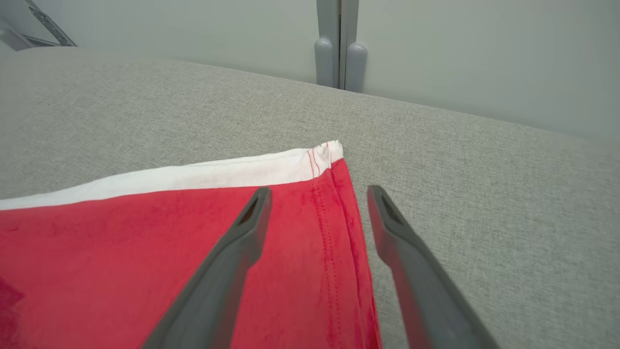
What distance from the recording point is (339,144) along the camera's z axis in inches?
8.11

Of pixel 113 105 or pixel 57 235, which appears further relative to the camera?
pixel 113 105

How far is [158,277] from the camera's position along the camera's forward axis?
0.161 meters

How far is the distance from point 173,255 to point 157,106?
160 millimetres

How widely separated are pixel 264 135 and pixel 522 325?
0.227 metres

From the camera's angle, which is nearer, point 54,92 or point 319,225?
point 319,225

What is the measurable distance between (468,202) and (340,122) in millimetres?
125

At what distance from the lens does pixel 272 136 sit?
21.8 centimetres

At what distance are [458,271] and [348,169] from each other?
0.333 feet

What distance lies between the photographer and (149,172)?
0.658 feet

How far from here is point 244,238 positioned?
0.082 m

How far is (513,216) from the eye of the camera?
0.173m

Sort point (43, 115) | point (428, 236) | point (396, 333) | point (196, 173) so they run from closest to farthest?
point (396, 333)
point (428, 236)
point (196, 173)
point (43, 115)

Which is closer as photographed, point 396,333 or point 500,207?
point 396,333

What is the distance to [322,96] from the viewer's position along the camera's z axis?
0.249 metres

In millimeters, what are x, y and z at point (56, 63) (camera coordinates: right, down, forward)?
(-343, -150, 305)

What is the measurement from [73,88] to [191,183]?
225 millimetres

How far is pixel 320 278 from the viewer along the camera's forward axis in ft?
0.490

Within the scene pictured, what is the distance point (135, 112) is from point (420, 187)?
0.916 ft

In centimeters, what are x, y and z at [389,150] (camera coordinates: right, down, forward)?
(6.9, -2.0, 20.8)

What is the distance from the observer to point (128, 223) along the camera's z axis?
0.181m

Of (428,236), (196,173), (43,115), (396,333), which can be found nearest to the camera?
(396,333)

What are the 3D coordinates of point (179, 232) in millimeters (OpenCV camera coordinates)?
(-97, 44, 177)
